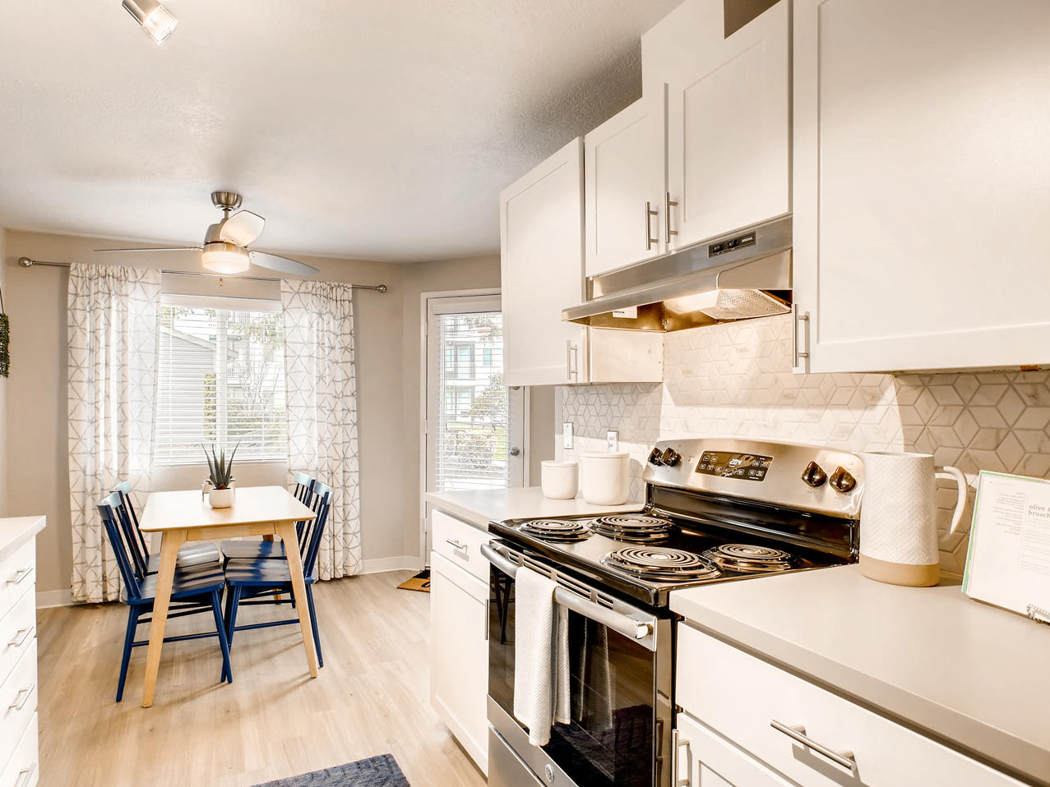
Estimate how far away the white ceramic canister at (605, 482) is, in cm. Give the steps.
Edges: (605, 452), (604, 505)
Actual size ~ 18.8 cm
Size in the image = sqrt((605 - 604)**2 + (505 - 452)**2) = 53 px
Focal length ~ 630 px
Depth = focal length * actual size / size in the image = 630 * 18.8 / 53 = 223.5 cm
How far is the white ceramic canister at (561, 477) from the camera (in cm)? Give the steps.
Edges: (559, 461), (559, 499)
Actual size ~ 15.0 cm
Size in the image = 499 - 461 = 38 px
Depth = focal length * actual size / size in the image = 630 * 15.0 / 38 = 248.7 cm
